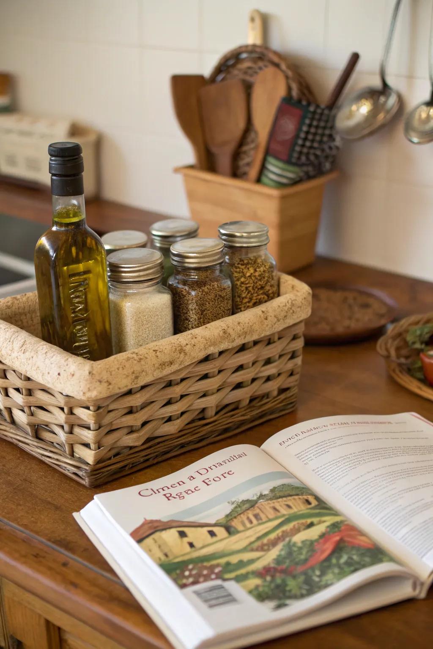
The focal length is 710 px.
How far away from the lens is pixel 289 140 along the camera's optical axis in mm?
1304

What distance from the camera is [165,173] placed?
5.84ft

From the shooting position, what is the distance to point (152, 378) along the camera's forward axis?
0.73 m

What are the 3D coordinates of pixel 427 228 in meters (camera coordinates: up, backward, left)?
(0.19, -1.37, -0.41)

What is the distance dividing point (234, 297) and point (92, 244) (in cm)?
19

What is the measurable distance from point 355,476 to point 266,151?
768mm

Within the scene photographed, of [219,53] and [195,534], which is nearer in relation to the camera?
[195,534]

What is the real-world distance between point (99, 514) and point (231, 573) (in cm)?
16

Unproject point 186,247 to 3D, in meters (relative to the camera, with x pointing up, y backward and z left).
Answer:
(0.09, -0.81, 0.03)

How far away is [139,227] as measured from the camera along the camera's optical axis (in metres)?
1.69

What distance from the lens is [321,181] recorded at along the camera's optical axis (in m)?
1.38

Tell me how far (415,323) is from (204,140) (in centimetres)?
61

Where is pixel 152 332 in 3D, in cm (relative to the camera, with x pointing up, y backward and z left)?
(-1, -79, 7)

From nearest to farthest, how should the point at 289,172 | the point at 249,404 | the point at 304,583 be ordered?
the point at 304,583 < the point at 249,404 < the point at 289,172

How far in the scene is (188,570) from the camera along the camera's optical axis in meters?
0.61

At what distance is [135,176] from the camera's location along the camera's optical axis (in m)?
1.85

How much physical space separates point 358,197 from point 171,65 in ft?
1.89

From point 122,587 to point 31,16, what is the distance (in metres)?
1.76

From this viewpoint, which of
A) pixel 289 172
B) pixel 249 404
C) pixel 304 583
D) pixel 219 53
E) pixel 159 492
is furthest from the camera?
pixel 219 53

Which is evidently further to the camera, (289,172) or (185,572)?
(289,172)

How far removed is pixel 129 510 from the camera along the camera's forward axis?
0.69 meters

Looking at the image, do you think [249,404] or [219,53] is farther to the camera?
[219,53]

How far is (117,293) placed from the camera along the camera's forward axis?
79cm
